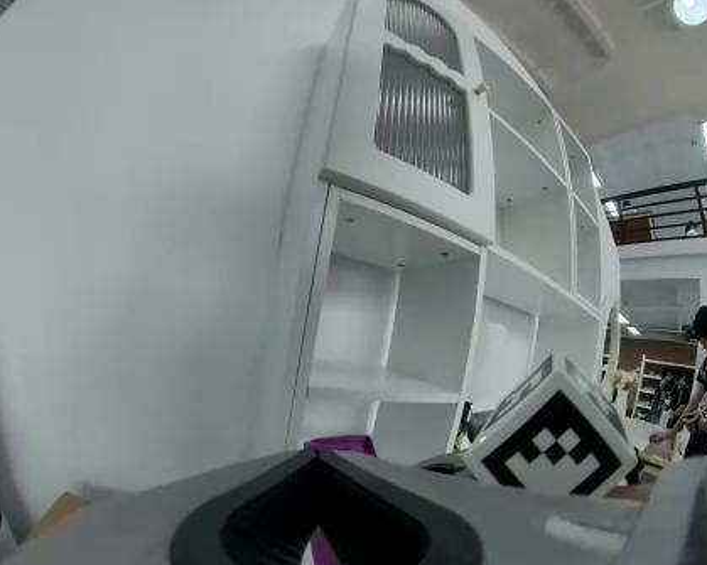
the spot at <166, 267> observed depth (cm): 41
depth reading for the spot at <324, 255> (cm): 29
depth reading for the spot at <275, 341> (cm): 34
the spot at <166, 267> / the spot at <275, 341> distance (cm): 28
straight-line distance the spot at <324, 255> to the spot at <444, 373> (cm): 29
